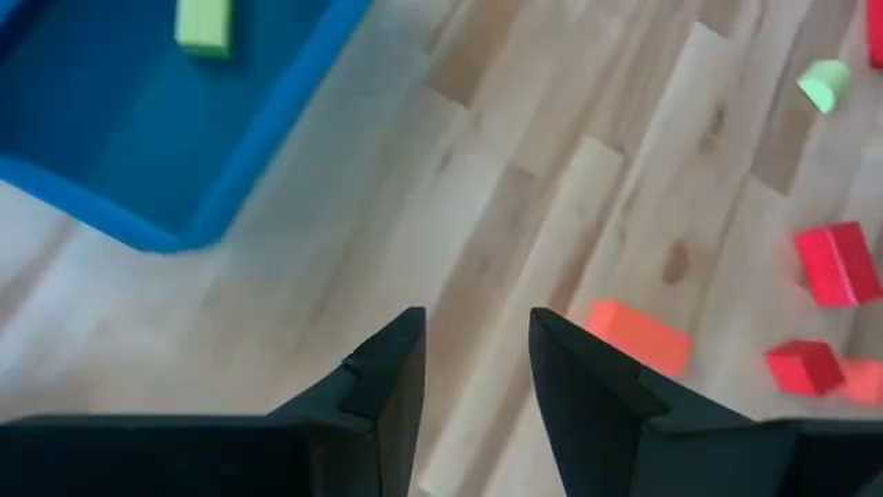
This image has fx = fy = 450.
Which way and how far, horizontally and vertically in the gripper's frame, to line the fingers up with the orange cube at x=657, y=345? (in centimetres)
The in-plane displacement from the gripper axis to the orange cube at x=657, y=345 amounts to 13.3 centimetres to the right and 10.6 centimetres down.
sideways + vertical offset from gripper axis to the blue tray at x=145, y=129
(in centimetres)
In the gripper's frame, pointing the fingers straight at the blue tray at x=145, y=129 calls for a shift of 20.7 centimetres to the left and 3.3 centimetres up.
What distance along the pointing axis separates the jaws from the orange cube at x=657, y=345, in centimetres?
16.4 centimetres.
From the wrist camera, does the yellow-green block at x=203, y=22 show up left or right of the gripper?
My answer: left.
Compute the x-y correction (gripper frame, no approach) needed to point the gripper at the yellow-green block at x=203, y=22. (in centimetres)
It's 16.8 centimetres to the left and 9.8 centimetres up in the gripper's frame.
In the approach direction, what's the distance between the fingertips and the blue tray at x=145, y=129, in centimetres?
20.4 centimetres along the approach axis.
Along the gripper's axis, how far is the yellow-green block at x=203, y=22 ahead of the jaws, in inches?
8.9 inches from the fingertips.
